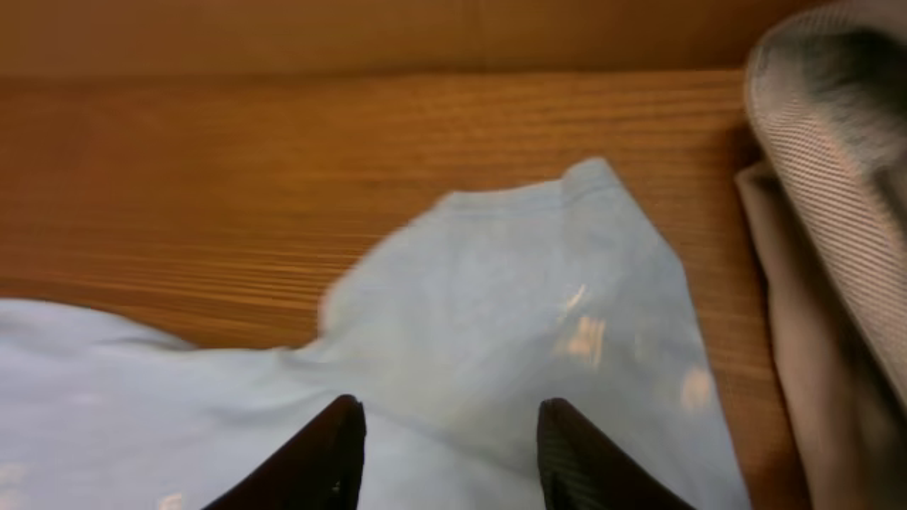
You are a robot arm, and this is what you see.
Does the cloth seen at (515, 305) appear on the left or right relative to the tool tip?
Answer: Easy: right.
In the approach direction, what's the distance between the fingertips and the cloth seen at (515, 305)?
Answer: 0.139 meters more.
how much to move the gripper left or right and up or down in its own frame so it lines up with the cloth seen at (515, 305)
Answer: It's 0.034 meters to the right and 0.055 meters down.
